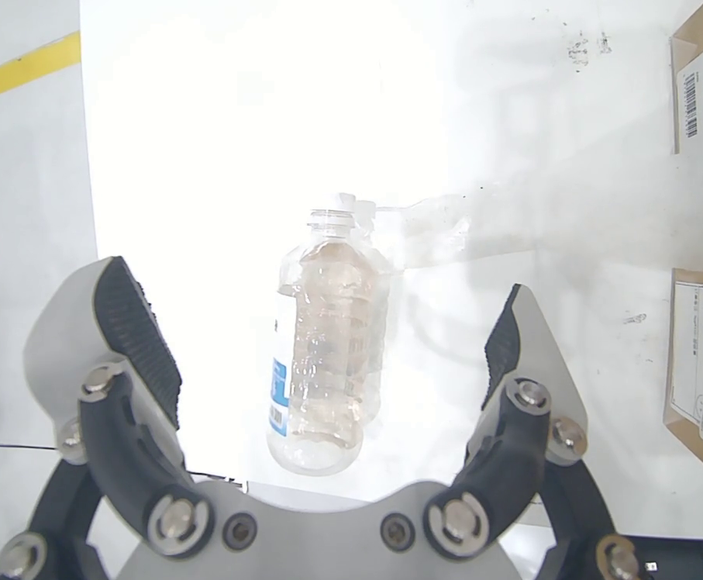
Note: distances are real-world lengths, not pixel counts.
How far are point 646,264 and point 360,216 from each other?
7.11 inches

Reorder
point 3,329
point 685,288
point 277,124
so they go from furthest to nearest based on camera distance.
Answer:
1. point 3,329
2. point 277,124
3. point 685,288

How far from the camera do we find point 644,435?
0.800ft

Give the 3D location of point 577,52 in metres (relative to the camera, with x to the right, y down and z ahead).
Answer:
(0.139, -0.146, 0.222)

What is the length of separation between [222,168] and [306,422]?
20.5cm

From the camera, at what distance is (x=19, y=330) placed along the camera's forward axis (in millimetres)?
1229

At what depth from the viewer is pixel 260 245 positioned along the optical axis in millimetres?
289

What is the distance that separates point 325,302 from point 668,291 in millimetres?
210

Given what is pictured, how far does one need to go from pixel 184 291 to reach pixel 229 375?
8.3cm

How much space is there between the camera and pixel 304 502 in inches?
12.25

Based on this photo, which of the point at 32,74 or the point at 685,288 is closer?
the point at 685,288

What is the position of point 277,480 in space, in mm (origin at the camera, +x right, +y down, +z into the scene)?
(-62, 162, 315)

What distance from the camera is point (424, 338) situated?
0.883 feet

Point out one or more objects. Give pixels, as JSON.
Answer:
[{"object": "bottle", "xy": [325, 354]}]

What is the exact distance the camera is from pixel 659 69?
21.3cm

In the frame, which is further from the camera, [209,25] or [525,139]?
[209,25]

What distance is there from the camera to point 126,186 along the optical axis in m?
0.312

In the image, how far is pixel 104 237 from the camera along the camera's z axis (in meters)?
0.326
